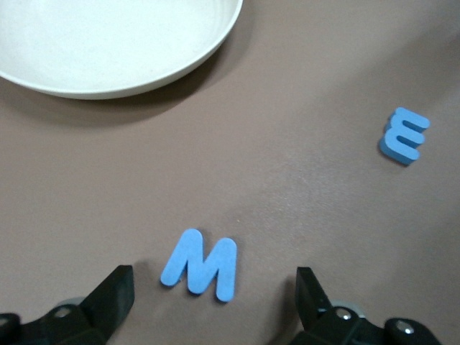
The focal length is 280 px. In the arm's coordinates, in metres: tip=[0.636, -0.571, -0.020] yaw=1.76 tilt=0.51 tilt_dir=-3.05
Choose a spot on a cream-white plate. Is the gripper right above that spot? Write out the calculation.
Cream-white plate: at (83, 49)
Spot straight below the gripper: (214, 280)
Offset right in the picture ≈ -0.098 m
Offset up in the picture ≈ 0.159 m
Picture right, in the arm's axes = (cos(yaw), sin(yaw)) = (cos(1.76), sin(1.76)) = (-0.188, 0.982)
Picture up, in the arm's axes = (-sin(yaw), cos(yaw)) = (-0.982, -0.188)
Move = offset right · picture right + offset up · picture up = -0.098 · (-0.188, 0.982) + 0.159 · (-0.982, -0.188) = (-0.138, -0.126) m
Target = tip + move = (0.636, -0.571) + (-0.138, -0.126) = (0.498, -0.697) m
Distance to move = √((-0.138)² + (-0.126)²) = 0.187 m
Lined up (within 0.02 m)? 0.187 ≥ 0.02, so no
